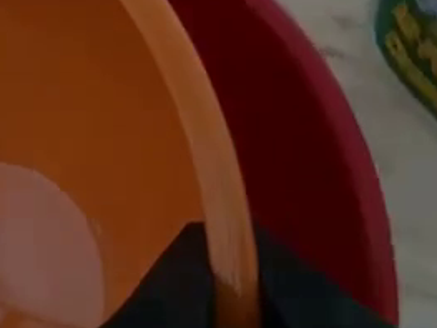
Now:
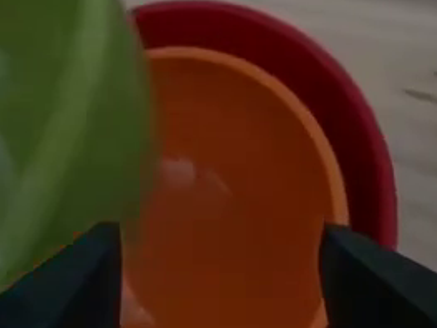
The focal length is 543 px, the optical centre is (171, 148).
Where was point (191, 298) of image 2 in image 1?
out of view
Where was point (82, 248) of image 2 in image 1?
on the gripper
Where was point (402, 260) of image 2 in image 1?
on the gripper
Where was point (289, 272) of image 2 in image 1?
out of view
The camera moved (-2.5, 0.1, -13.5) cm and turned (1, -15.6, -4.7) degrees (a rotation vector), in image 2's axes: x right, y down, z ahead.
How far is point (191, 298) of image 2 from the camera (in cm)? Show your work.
Same point in image 1: out of view, so can't triangulate
Depth by eye ≈ 33.3 cm
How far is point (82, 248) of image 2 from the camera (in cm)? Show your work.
Same point in image 1: it moves with the camera, so can't triangulate
Depth by eye ≈ 9.0 cm
